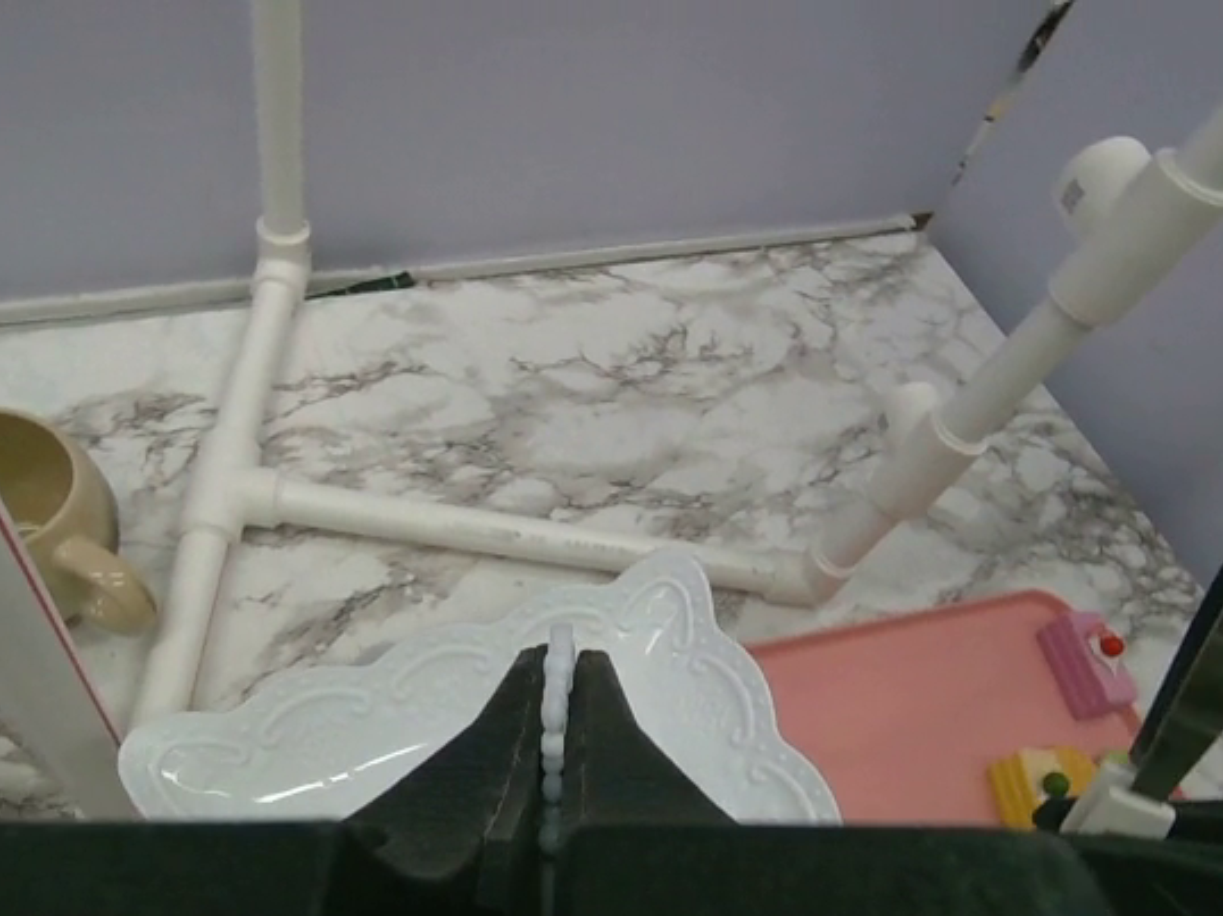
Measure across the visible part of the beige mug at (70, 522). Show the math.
Real span ~ 11.8 cm
Opposite edges: (13, 409), (126, 632)
Apparent span = sqrt((126 - 13)**2 + (632 - 409)**2) = 250 px
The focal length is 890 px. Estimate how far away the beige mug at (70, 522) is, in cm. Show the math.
Distance from the camera = focal length * real span / apparent span = 890 * 11.8 / 250 = 42.0 cm
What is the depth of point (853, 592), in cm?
60.4
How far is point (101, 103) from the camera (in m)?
0.481
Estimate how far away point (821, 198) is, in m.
0.799
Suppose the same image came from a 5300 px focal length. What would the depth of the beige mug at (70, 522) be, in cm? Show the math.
Distance from the camera = focal length * real span / apparent span = 5300 * 11.8 / 250 = 250.2 cm
